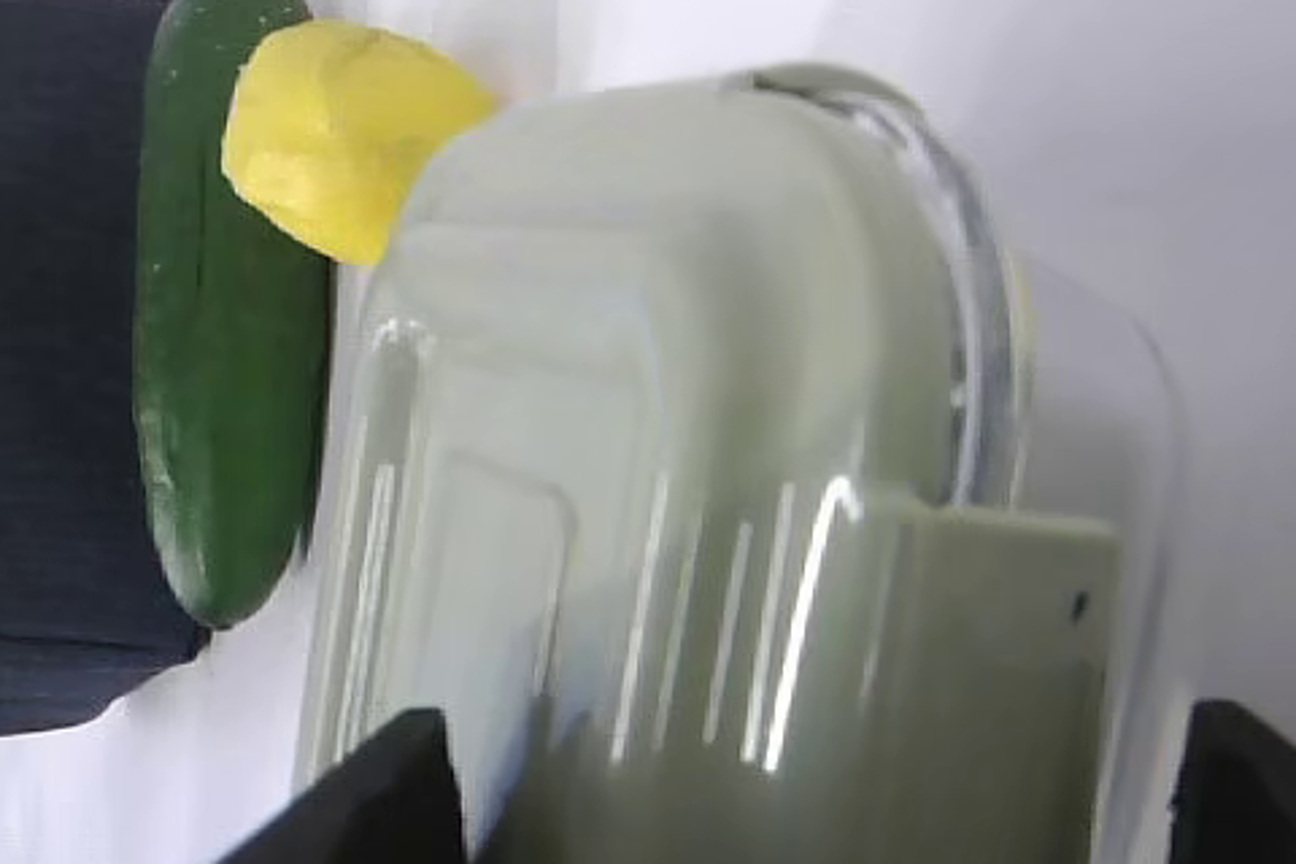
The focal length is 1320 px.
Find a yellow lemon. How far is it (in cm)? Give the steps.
Location: (344, 106)
Edge pixels: (267, 217), (407, 38)
Apparent size = sqrt((407 - 267)**2 + (217 - 38)**2) = 227 px
Actual size ~ 4.6 cm
Distance = focal length * actual size / apparent size = 1320 * 4.6 / 227 = 26.7 cm
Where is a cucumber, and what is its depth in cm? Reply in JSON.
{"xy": [230, 295], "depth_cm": 33.7}
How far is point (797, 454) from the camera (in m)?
0.10
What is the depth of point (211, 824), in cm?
41.6
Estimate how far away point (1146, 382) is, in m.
0.15
